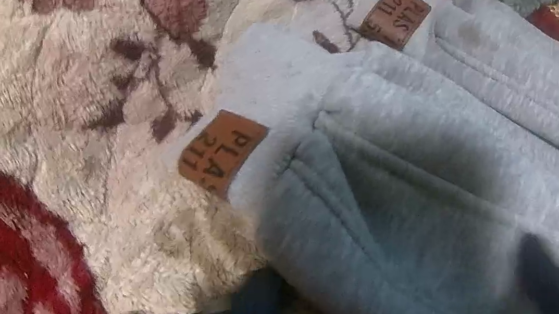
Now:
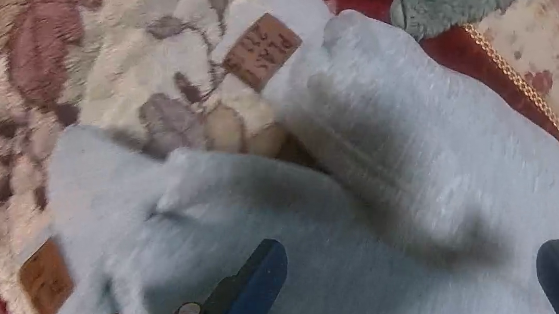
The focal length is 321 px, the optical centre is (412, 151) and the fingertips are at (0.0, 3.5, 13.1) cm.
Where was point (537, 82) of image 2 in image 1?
out of view
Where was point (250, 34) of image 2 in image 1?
[386, 1]
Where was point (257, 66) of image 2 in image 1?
[396, 26]
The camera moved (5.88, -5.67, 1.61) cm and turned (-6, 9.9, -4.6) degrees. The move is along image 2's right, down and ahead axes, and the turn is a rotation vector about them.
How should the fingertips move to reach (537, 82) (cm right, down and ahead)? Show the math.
Match in image 1: out of view, so can't triangulate
Depth ≈ 31.3 cm
Right of the camera ≈ 13.2 cm
Down from the camera ≈ -7.2 cm
From the fingertips = (right, down, depth) - fingertips = (13.2, -7.2, 31.3) - (0.0, 3.5, 13.1) = (13.2, -10.7, 18.2) cm
Between the fingers? no
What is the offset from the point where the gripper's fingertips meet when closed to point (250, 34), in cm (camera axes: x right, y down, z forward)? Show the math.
Match in image 1: (386, 1)
Lens distortion: too large to triangulate
Depth ≈ 17.6 cm
Right of the camera ≈ -10.3 cm
Down from the camera ≈ -7.5 cm
From the fingertips = (right, down, depth) - fingertips = (-10.3, -7.5, 17.6) - (0.0, 3.5, 13.1) = (-10.3, -11.0, 4.5) cm
Between the fingers? no
